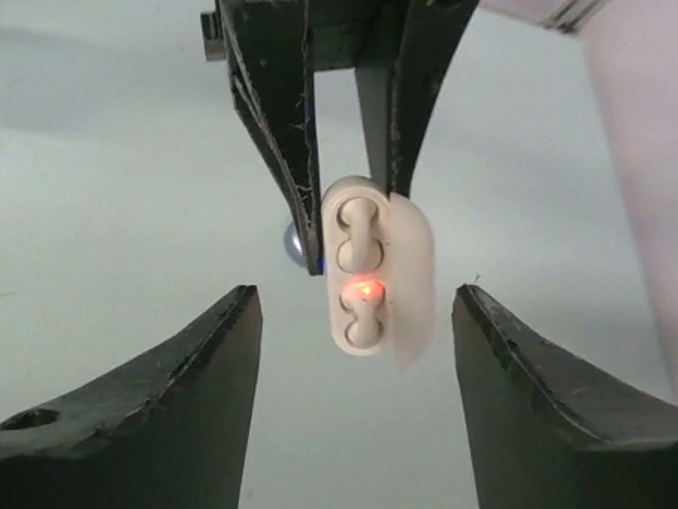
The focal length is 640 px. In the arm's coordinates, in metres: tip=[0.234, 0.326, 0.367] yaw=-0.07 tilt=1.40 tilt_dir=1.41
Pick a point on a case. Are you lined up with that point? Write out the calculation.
Case: pixel (360, 312)
Where the gripper would land, going straight down: (128, 475)
Gap right in the image: about 0.030 m
Gap up in the image: about 0.022 m
Image right, in the arm's axes = (cos(yaw), sin(yaw)) = (cos(-0.07), sin(-0.07)) = (0.998, -0.070)
Image up, in the arm's axes = (-sin(yaw), cos(yaw)) = (0.070, 0.998)
Move = gap right * image right + gap up * image up = 0.030 * (0.998, -0.070) + 0.022 * (0.070, 0.998) = (0.031, 0.020) m
Target = tip + move = (0.234, 0.326) + (0.031, 0.020) = (0.265, 0.346) m
Distance to move = sqrt(0.031^2 + 0.020^2) = 0.037 m
Lined up (within 0.02 m)? 0.037 >= 0.02, so no
